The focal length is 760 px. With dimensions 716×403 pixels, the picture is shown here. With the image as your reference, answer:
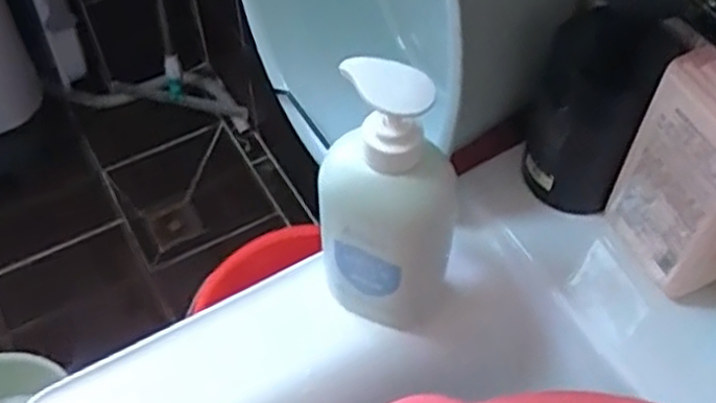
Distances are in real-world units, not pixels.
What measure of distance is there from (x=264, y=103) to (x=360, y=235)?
1361mm

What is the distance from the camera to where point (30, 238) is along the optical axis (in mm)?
1714

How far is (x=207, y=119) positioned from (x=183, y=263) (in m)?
0.414

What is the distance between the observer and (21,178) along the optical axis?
1.736 m

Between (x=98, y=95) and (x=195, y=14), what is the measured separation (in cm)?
32.2

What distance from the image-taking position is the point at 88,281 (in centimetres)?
165.8

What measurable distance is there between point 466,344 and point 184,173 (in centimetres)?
141.3

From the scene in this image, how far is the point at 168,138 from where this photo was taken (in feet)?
6.192

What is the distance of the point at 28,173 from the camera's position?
5.704ft

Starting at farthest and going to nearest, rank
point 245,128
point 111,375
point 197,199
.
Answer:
point 245,128, point 197,199, point 111,375

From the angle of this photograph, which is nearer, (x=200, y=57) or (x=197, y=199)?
(x=197, y=199)

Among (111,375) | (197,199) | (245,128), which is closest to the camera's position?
(111,375)

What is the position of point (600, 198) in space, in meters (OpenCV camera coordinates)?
(0.187, -0.002, 0.587)

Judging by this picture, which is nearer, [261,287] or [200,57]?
[261,287]

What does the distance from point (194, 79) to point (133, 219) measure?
0.428 m

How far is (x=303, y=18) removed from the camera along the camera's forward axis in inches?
31.95

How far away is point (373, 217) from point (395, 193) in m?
0.025

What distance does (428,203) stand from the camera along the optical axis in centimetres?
46.9

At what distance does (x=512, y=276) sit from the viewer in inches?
23.50

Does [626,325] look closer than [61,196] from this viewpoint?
Yes

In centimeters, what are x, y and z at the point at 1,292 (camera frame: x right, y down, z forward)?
(-76.3, 19.5, 163.0)

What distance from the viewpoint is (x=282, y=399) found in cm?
58.1

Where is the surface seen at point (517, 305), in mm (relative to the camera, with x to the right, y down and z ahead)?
(125, 82, 600)
